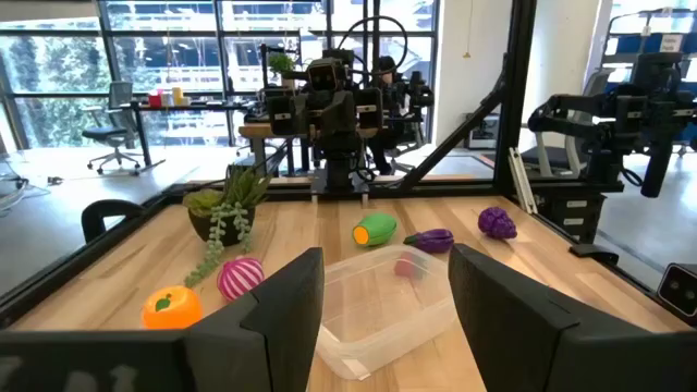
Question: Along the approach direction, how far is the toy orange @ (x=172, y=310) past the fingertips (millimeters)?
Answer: Estimated 182 mm.

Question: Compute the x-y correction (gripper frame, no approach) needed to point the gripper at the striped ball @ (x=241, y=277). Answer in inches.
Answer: Go 5.4 in left and 6.4 in down.

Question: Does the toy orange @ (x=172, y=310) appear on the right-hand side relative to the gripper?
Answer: no

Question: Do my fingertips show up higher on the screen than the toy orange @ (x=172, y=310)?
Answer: Yes.

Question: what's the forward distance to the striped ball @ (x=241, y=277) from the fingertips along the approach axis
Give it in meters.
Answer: Around 0.249 m forward.

